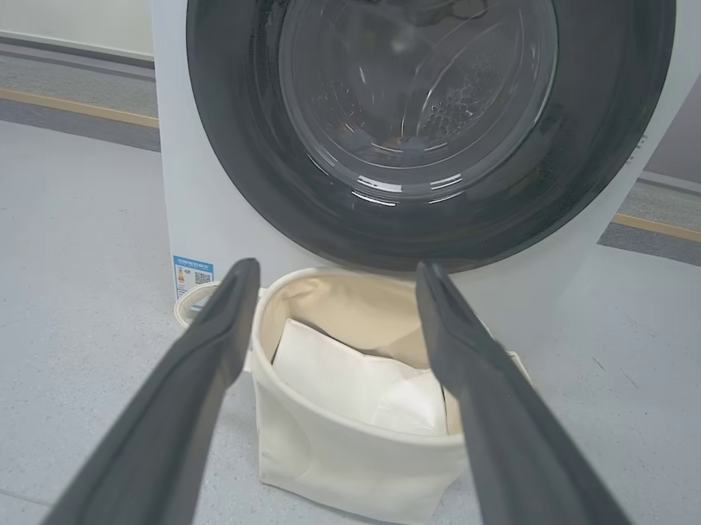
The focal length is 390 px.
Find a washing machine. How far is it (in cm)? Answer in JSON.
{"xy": [421, 99], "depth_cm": 47.6}
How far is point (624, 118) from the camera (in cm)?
38.9
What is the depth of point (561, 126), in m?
0.414
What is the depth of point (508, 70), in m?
0.422
